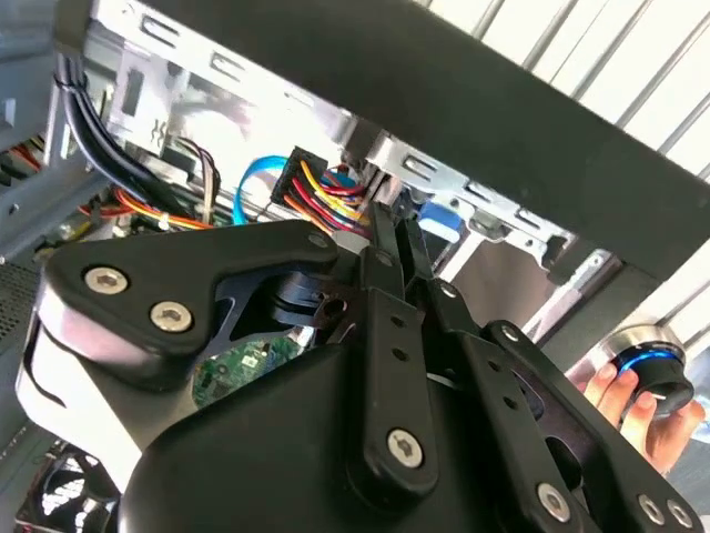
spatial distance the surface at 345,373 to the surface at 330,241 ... 0.04 meters
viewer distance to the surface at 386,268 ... 0.12 meters
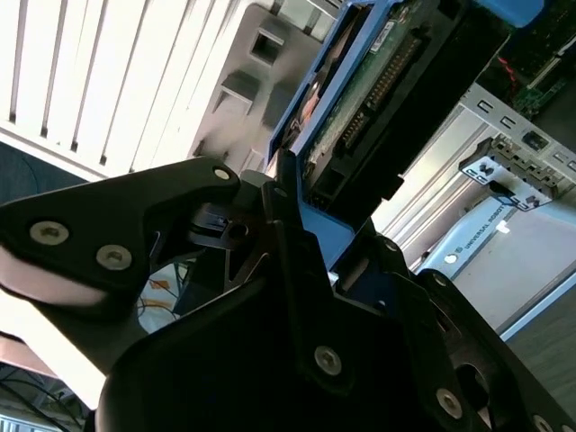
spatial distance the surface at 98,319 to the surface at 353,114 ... 0.10 meters
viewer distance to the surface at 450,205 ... 0.49 meters
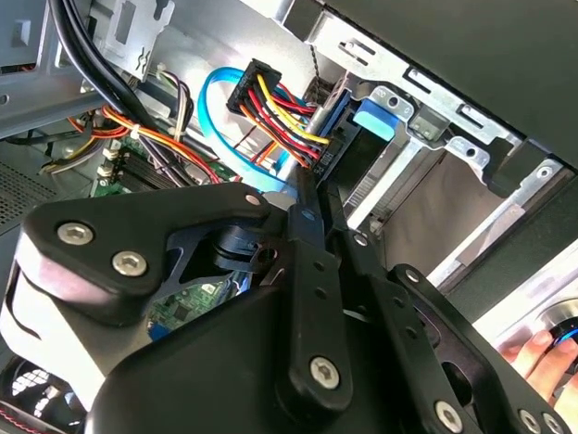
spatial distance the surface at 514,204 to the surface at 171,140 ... 0.19 meters
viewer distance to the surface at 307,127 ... 0.16 meters
